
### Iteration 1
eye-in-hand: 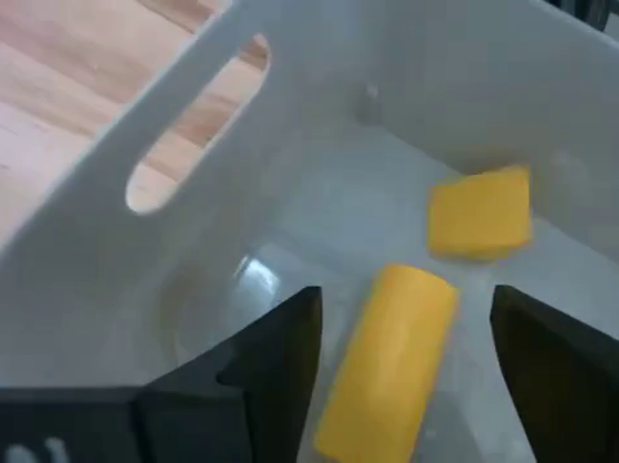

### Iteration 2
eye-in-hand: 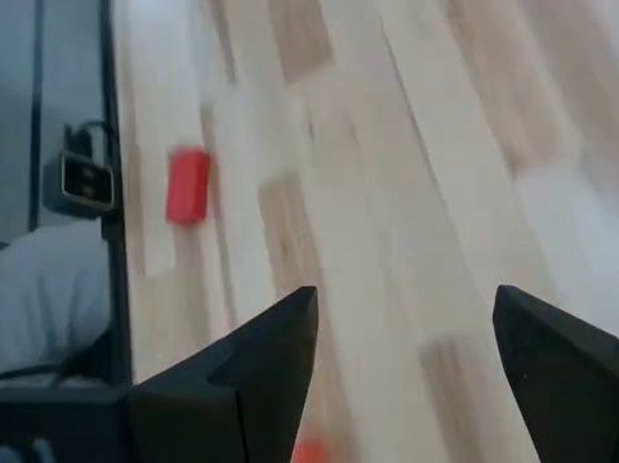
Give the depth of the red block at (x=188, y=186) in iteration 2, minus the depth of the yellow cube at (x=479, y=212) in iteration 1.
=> 7 in.
